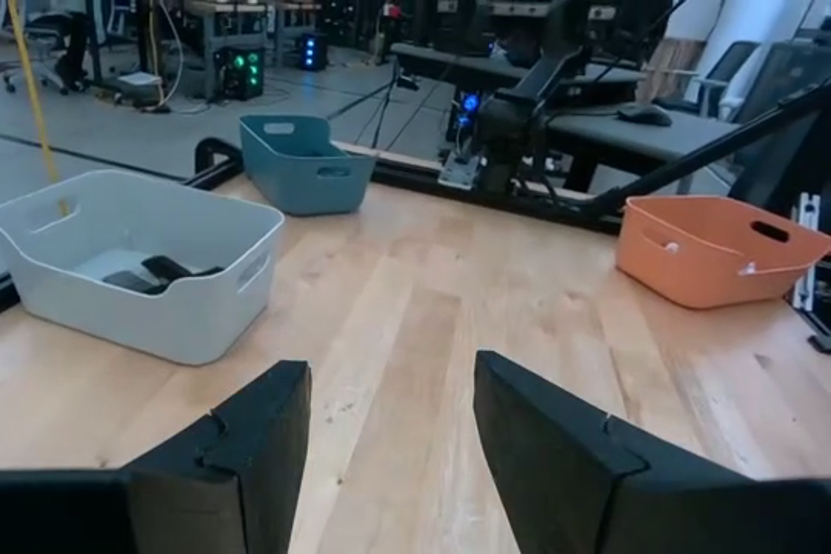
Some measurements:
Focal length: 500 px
required lateral move for the white bin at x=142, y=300 - left
sensor-to-white bin distance - 33.8 cm
